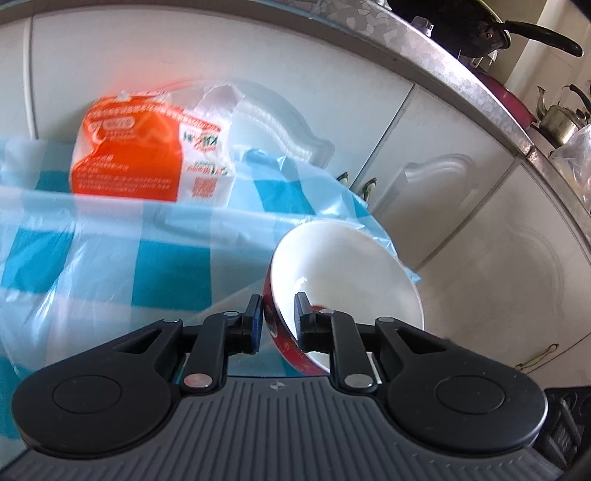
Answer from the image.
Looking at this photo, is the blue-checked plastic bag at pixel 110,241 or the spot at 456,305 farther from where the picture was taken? spot at 456,305
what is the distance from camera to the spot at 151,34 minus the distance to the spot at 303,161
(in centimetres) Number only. -15.2
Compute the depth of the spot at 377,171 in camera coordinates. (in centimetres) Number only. 35.6
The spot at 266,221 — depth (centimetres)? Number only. 22.5
